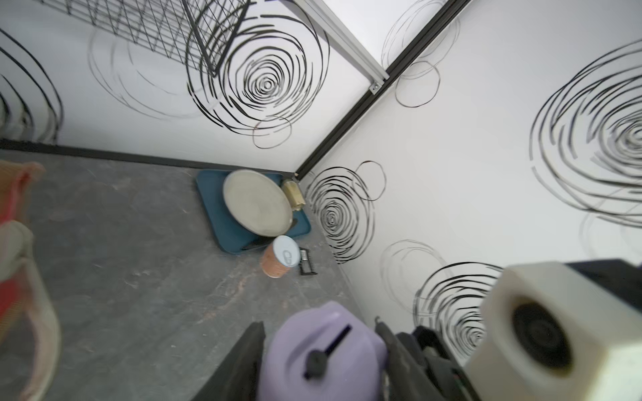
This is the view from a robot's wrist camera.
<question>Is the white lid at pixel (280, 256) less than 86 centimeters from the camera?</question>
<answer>Yes</answer>
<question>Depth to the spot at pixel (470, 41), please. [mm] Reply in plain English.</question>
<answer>The estimated depth of the spot at pixel (470, 41) from the camera is 544 millimeters.</answer>
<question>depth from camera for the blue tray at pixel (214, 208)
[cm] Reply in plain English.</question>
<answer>Along the camera's viewing axis, the blue tray at pixel (214, 208) is 52.3 centimeters out.</answer>
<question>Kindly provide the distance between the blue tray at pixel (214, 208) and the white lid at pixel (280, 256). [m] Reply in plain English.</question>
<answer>The actual distance between the blue tray at pixel (214, 208) and the white lid at pixel (280, 256) is close to 0.186 meters.</answer>
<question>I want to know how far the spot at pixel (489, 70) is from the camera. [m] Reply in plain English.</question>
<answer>From where the picture was taken, the spot at pixel (489, 70) is about 0.523 meters away.</answer>
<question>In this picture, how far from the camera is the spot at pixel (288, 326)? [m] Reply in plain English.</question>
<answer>The spot at pixel (288, 326) lies at roughly 0.080 meters from the camera.</answer>
